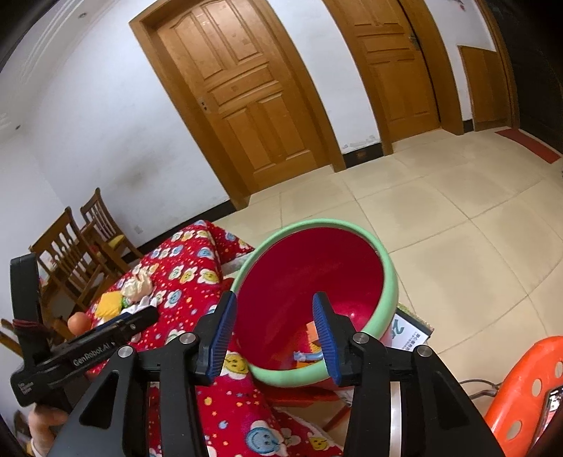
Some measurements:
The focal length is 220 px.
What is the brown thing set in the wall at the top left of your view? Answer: It is a wooden door with raised panels.
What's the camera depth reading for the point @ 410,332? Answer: 34.7 cm.
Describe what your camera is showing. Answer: A black gripper is held over a round basin with a green rim and dark red inside, beside a red patterned cloth in a tiled room with wooden doors and chairs.
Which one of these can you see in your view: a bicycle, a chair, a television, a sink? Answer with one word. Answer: Chair
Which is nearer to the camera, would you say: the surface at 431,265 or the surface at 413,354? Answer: The surface at 413,354.
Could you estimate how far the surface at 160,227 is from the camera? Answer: 197.0 cm.
